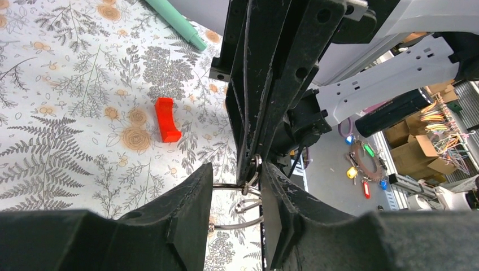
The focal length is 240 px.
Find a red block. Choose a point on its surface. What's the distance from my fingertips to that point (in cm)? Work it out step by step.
Where the fingertips would meet: at (237, 168), depth ≈ 14.9 cm
Red block: at (164, 105), depth ≈ 41.8 cm
Forward = object depth - fingertip depth = 41.8 - 14.9 = 26.9 cm
Right of the fingertips ≈ -13.0 cm
Down from the fingertips ≈ -7.4 cm
Distance = √(forward² + right² + down²) = √(26.9² + (-13.0)² + (-7.4)²) = 30.8 cm
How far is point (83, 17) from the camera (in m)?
0.436
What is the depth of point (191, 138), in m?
0.440
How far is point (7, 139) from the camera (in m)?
0.294
